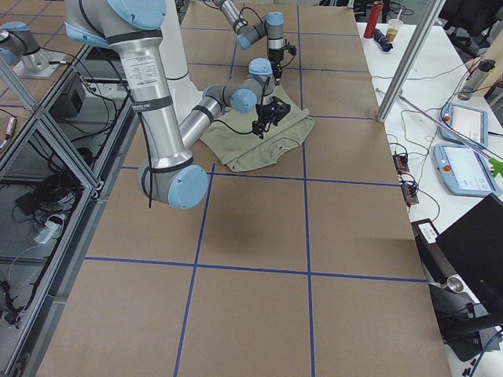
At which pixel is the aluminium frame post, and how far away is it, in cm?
(431, 12), 101.6 cm
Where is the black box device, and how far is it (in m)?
(71, 100), 2.430 m
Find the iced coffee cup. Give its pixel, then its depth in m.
(394, 26), 2.019 m
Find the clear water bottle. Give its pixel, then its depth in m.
(476, 76), 1.643 m
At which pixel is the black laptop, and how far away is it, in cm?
(474, 243), 86.1 cm
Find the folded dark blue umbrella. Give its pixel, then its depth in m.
(379, 37), 2.025 m
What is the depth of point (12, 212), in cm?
195.8
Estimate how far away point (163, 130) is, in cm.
68.1
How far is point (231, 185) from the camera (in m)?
1.21
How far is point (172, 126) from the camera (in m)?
0.69
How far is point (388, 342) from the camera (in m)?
0.88
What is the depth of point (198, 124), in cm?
93.0
